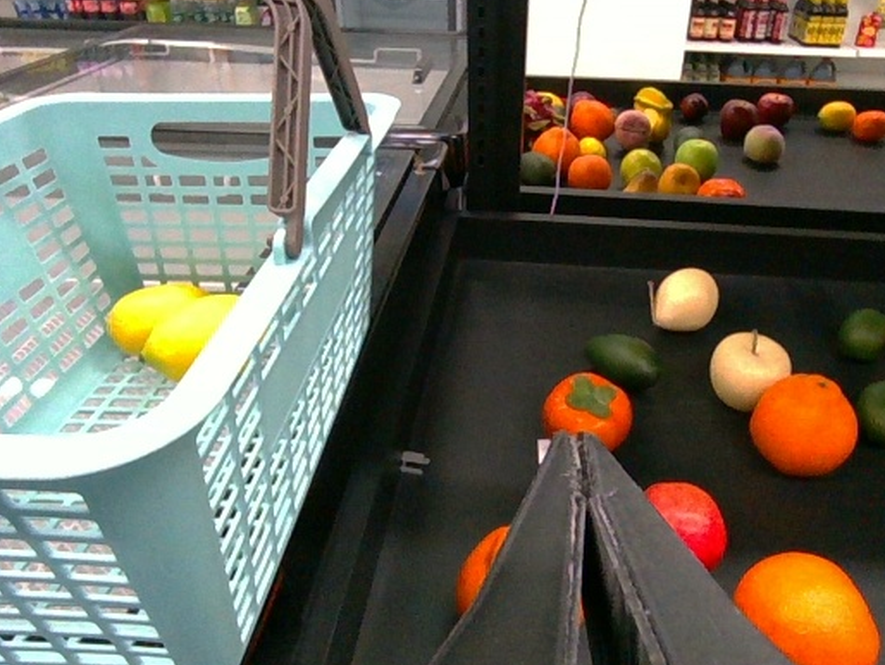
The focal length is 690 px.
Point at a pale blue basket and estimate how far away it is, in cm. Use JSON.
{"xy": [129, 500], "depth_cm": 20.9}
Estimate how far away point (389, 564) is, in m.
0.56
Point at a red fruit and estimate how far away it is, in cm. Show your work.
Pixel: (693, 514)
Edge pixels: (667, 483), (724, 552)
Apparent size = √((724 − 667)² + (552 − 483)²) = 89 px
Actual size ≈ 6.8 cm
Depth = focal length × actual size / apparent size = 690 × 6.8 / 89 = 52.7 cm
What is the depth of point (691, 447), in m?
0.69
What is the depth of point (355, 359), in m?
0.51
